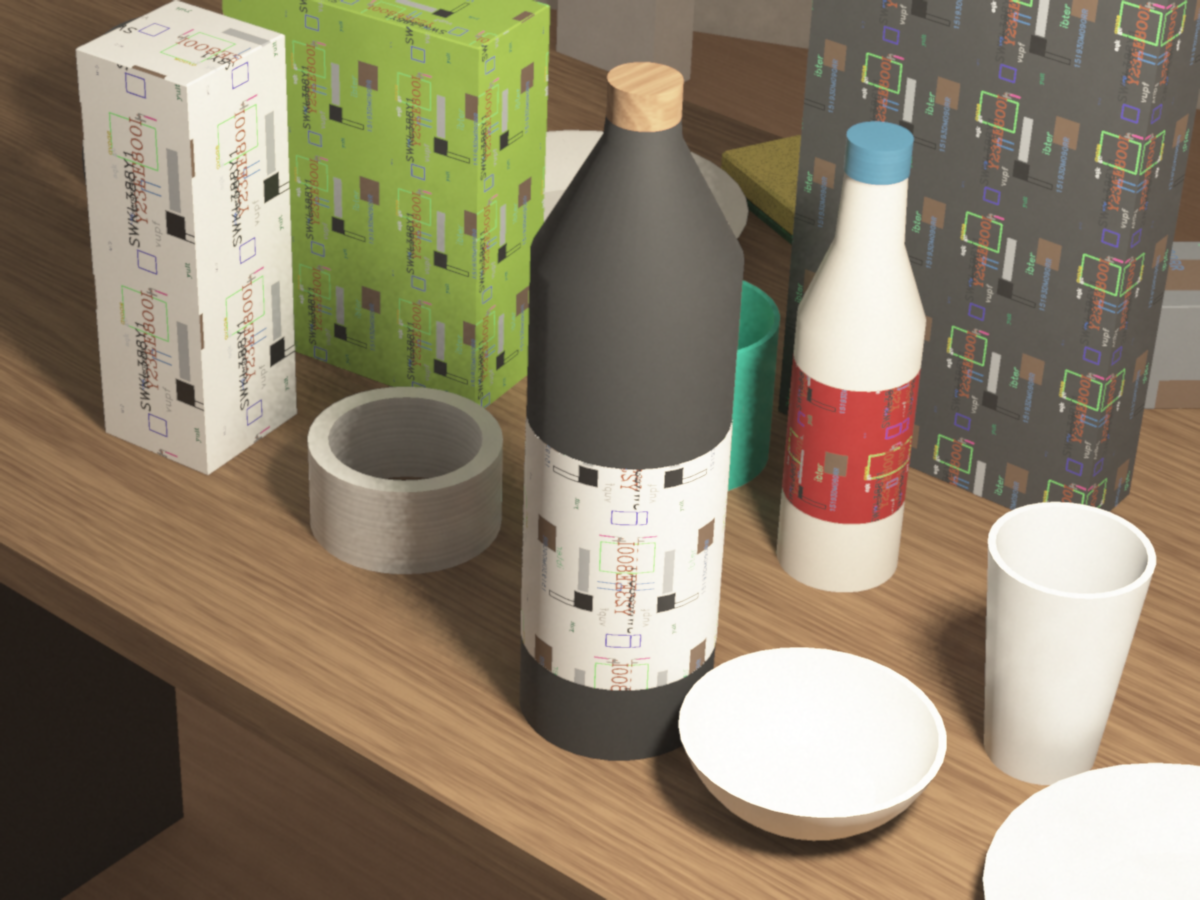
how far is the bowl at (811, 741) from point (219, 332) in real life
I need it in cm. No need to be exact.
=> 37 cm
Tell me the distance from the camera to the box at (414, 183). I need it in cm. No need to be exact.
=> 136 cm
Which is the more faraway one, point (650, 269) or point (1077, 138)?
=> point (1077, 138)
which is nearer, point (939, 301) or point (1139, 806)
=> point (1139, 806)
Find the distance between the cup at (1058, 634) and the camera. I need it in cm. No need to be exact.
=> 112 cm
